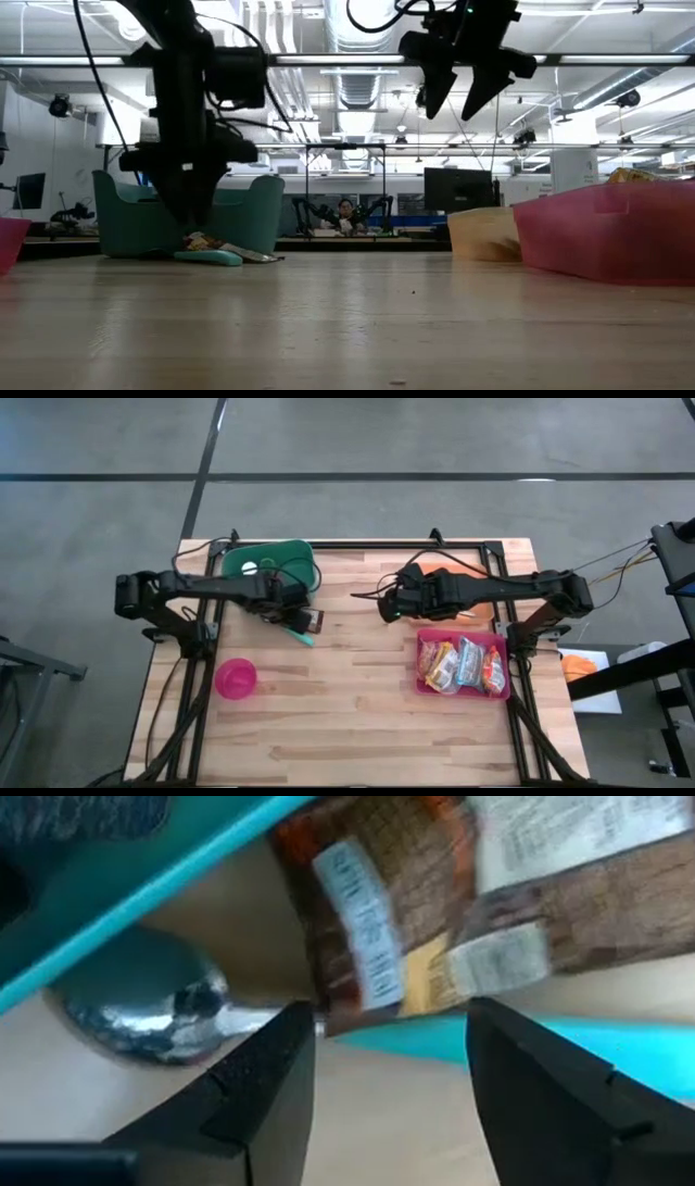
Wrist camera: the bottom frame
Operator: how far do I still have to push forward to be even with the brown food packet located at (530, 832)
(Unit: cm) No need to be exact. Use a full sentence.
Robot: Along the gripper's pointing direction, the brown food packet located at (530, 832) lies ahead of the fingertips by 4 cm.
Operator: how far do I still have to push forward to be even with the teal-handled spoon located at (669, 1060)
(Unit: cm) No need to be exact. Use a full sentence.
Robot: Along the gripper's pointing direction, the teal-handled spoon located at (669, 1060) lies ahead of the fingertips by 3 cm.
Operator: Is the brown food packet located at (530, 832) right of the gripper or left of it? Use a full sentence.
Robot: For alignment with the brown food packet located at (530, 832), the direction of travel is right.
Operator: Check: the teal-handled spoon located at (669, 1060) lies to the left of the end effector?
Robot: no
